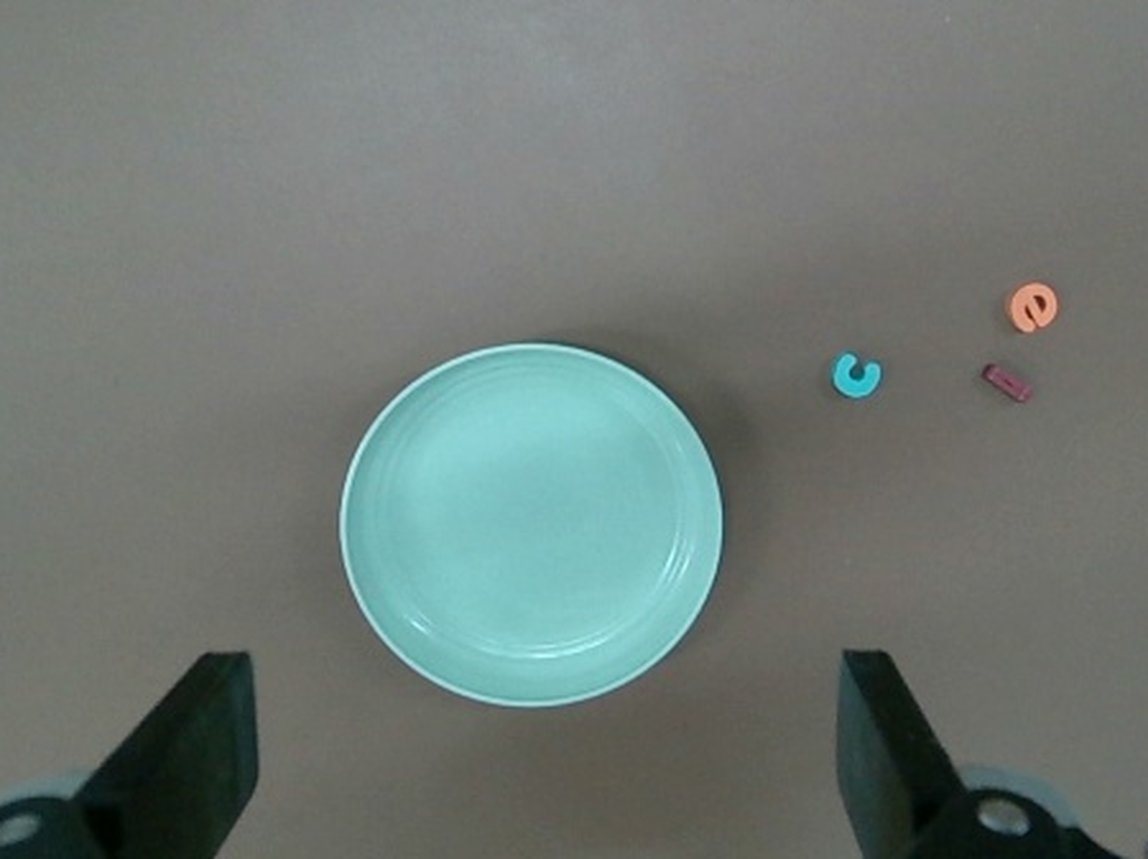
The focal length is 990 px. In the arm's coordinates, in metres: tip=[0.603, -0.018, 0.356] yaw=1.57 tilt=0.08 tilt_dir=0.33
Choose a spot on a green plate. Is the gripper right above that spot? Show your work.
Green plate: at (534, 516)
Going straight down, the gripper lands at: (575, 305)
Error right in the image: about -0.024 m
Error up in the image: about -0.112 m
Image right, in the arm's axes = (cos(yaw), sin(yaw)) = (cos(1.57), sin(1.57)) = (0.001, 1.000)
Image up, in the arm's axes = (-sin(yaw), cos(yaw)) = (-1.000, 0.001)
Move = error right * image right + error up * image up = -0.024 * (0.001, 1.000) + (-0.112) * (-1.000, 0.001) = (0.112, -0.024) m
New position = tip + move = (0.603, -0.018) + (0.112, -0.024) = (0.715, -0.042) m
Distance to move = sqrt(0.112^2 + (-0.024)^2) = 0.115 m
Lined up (within 0.02 m)? 0.115 >= 0.02, so no
